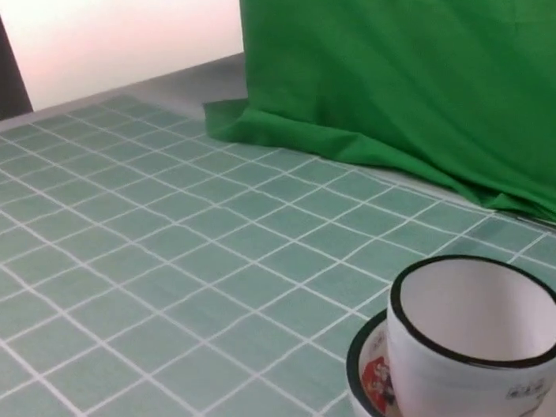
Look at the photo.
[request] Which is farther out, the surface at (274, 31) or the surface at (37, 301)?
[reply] surface at (274, 31)
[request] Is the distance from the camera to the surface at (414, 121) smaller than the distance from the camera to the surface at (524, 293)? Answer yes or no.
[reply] no
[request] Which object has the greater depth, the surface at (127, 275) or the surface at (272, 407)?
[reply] surface at (127, 275)
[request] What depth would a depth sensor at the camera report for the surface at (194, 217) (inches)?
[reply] 22.8
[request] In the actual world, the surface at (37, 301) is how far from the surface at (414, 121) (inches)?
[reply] 12.5
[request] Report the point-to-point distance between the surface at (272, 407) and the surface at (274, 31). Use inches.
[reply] 16.2
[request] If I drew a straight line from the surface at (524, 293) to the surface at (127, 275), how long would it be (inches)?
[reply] 11.4
